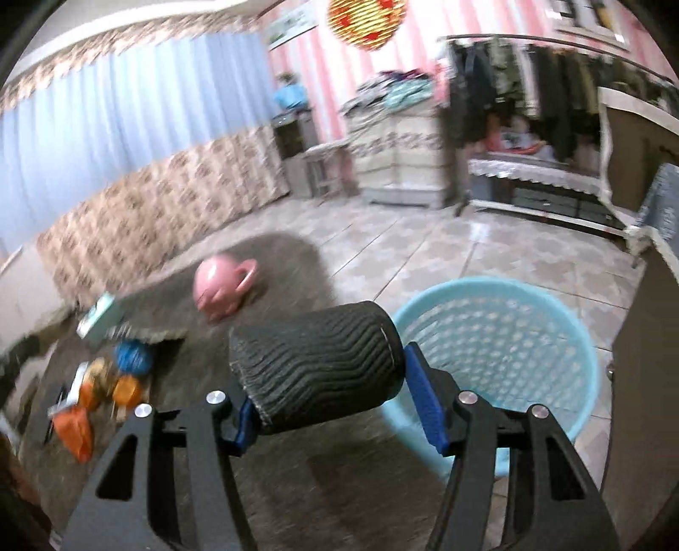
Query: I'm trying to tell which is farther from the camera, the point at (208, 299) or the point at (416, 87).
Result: point at (416, 87)
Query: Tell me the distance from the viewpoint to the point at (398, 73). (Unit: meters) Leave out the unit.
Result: 1.59
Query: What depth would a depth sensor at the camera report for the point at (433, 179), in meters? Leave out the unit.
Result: 1.73
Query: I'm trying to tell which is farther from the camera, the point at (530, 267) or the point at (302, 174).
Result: point at (302, 174)
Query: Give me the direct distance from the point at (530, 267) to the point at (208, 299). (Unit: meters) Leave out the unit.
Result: 1.35
